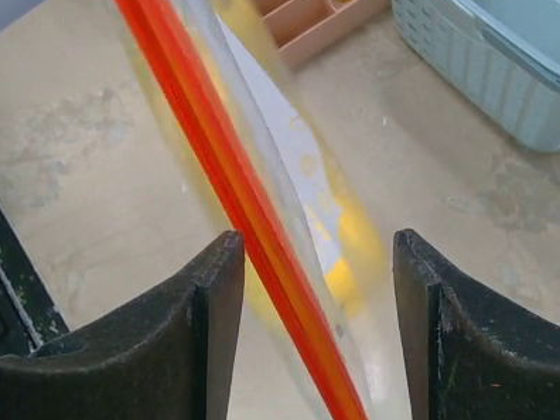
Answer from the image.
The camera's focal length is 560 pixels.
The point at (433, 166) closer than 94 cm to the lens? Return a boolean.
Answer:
True
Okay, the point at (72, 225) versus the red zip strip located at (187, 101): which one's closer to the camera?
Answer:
The red zip strip located at (187, 101).
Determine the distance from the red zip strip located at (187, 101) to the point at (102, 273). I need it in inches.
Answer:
19.1 in.
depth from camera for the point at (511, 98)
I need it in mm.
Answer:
460 mm.
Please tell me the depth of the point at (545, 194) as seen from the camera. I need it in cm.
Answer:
50.9 cm.
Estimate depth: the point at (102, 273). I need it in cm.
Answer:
58.2 cm.
